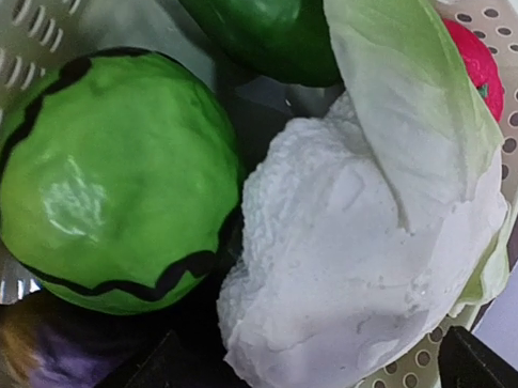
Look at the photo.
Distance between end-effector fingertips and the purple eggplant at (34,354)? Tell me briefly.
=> The straight-line distance between the gripper tips and the purple eggplant at (34,354) is 91 millimetres.
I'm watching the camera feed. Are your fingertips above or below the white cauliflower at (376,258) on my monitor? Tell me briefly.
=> In the image, the fingertips are below the white cauliflower at (376,258).
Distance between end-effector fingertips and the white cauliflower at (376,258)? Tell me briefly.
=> The straight-line distance between the gripper tips and the white cauliflower at (376,258) is 35 millimetres.
